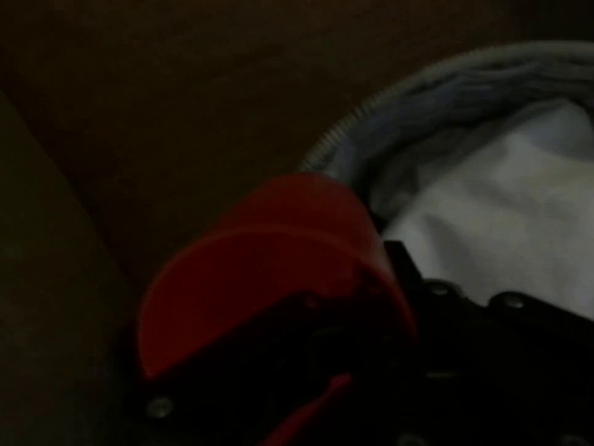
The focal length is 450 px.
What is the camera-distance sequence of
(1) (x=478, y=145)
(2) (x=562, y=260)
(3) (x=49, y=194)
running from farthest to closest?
1. (3) (x=49, y=194)
2. (1) (x=478, y=145)
3. (2) (x=562, y=260)

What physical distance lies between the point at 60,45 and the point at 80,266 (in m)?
0.210

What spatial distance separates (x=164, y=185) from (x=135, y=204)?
36 mm

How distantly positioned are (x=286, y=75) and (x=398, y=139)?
0.178 meters

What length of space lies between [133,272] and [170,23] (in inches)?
9.87

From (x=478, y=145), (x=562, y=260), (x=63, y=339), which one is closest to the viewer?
(x=562, y=260)

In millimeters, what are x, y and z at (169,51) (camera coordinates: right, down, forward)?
(-122, -164, 434)

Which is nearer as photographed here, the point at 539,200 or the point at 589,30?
the point at 539,200

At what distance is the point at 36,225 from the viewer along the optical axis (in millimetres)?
392

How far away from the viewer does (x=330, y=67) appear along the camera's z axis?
44.3 centimetres

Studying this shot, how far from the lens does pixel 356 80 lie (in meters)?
0.446

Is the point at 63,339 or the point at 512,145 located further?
the point at 63,339

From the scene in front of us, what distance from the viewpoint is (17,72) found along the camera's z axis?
1.425 feet

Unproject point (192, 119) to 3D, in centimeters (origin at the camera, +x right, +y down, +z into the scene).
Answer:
(-10.3, -10.1, 44.6)

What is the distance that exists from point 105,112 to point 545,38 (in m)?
0.437

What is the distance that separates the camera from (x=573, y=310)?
25.5 cm

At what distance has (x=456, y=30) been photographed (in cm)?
44.2

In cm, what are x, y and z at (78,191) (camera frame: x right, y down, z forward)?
(-22.1, -3.2, 45.8)

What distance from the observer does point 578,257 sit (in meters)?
0.252

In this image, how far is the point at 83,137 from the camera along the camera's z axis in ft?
1.467

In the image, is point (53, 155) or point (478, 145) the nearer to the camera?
point (478, 145)

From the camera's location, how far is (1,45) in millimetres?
430

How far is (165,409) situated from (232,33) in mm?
413
